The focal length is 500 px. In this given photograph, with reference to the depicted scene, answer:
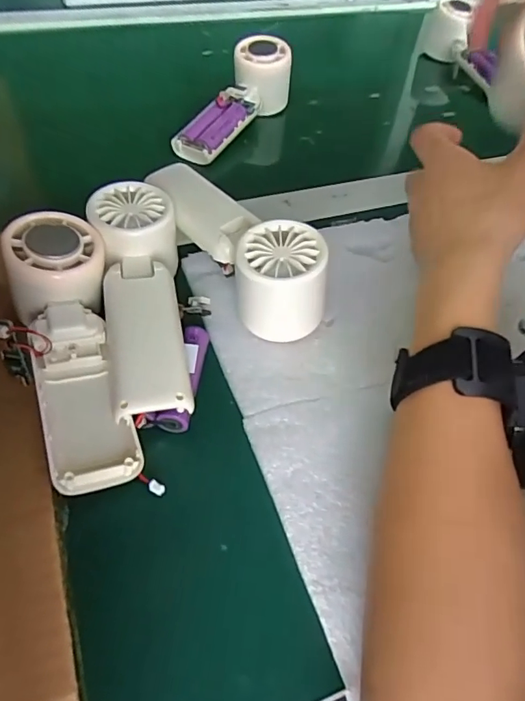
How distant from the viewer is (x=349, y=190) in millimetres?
441

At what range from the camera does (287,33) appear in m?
0.744

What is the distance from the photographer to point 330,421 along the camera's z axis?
0.284 m

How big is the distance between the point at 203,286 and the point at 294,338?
7.9 cm

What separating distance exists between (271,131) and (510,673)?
50.8cm

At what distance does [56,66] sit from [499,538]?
0.673 meters

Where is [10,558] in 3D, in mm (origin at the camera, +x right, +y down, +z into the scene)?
(-116, 95, 230)

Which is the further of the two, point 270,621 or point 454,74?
point 454,74

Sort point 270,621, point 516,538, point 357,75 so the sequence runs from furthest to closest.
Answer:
point 357,75 → point 270,621 → point 516,538

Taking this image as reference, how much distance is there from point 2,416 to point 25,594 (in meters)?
0.095

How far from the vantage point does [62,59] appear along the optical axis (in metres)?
0.604

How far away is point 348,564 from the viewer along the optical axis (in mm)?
242

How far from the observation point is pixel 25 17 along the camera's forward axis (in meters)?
0.625

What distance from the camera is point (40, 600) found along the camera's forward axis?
8.76 inches

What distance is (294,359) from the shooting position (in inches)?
12.29

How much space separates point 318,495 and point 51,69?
604mm

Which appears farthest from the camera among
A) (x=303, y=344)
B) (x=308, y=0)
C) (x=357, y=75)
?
(x=357, y=75)

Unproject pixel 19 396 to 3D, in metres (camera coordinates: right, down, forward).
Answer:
(-0.136, 0.026, 0.280)

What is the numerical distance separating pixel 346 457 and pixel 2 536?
0.173 metres

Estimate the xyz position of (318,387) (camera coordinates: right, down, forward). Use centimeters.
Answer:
(3.3, 2.2, 29.9)

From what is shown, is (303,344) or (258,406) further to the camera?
(303,344)

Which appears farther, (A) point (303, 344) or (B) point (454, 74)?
(B) point (454, 74)

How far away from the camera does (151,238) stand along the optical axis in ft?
1.039
